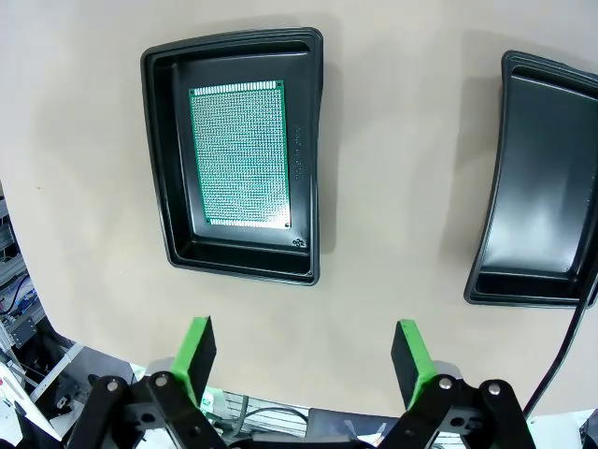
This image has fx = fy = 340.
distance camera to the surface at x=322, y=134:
24.3 centimetres
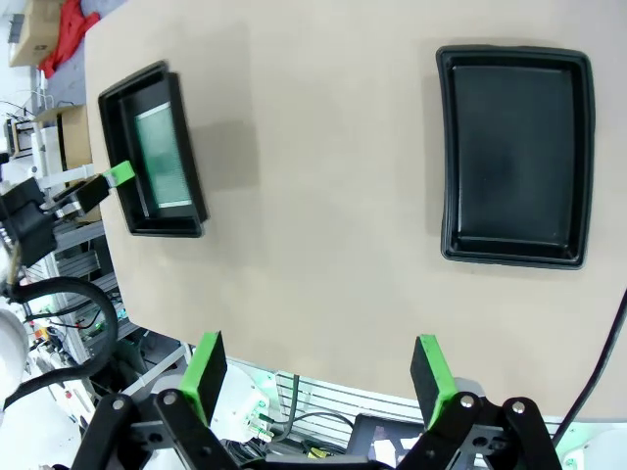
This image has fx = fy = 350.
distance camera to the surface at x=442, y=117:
29.6 centimetres
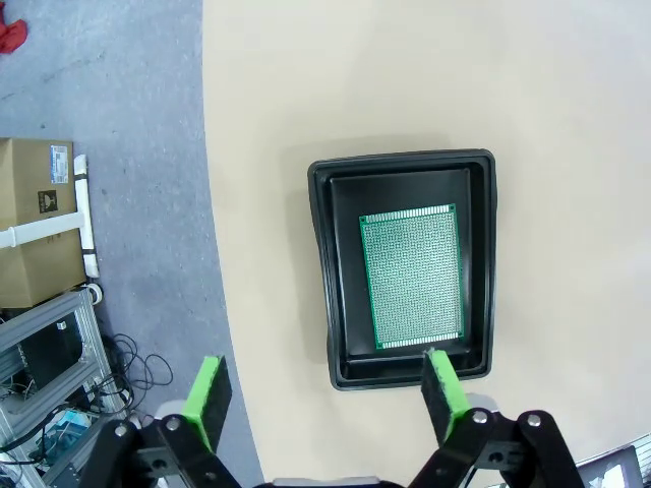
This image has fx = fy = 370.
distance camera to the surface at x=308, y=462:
35.4 centimetres
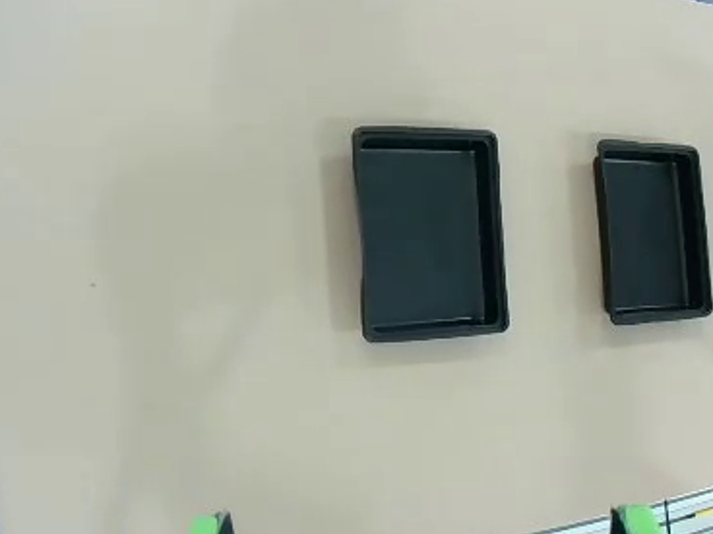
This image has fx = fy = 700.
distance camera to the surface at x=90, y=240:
57.1 centimetres
